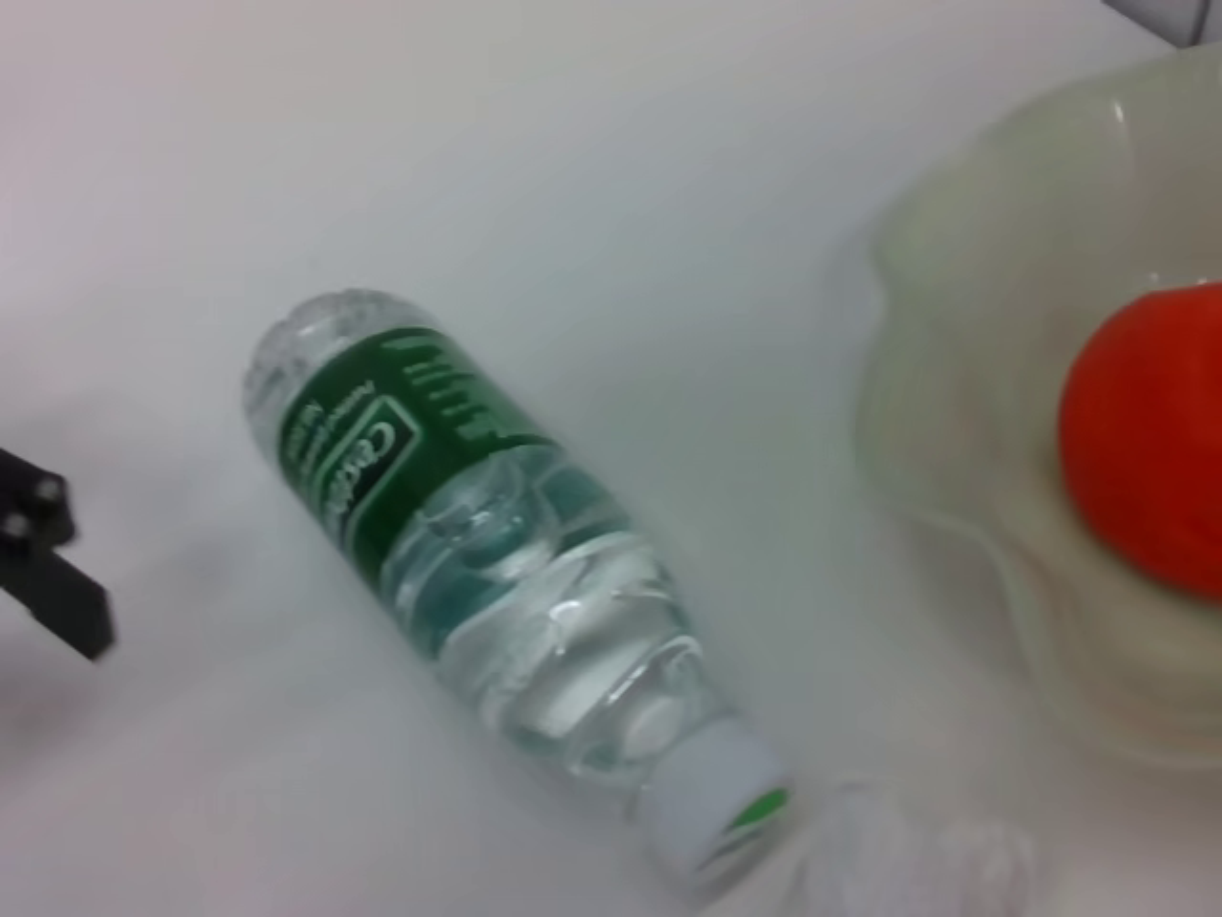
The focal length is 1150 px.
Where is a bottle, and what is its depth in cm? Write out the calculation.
Pixel: (506, 564)
Edges: (430, 662), (619, 508)
Size in pixels = √((619 − 430)² + (662 − 508)²) = 244 px
Physical size ≈ 5.5 cm
Depth = focal length × physical size / size in pixels = 1150 × 5.5 / 244 = 25.9 cm
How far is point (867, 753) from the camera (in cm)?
27.3
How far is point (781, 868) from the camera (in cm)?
26.1
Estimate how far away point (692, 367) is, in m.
0.349
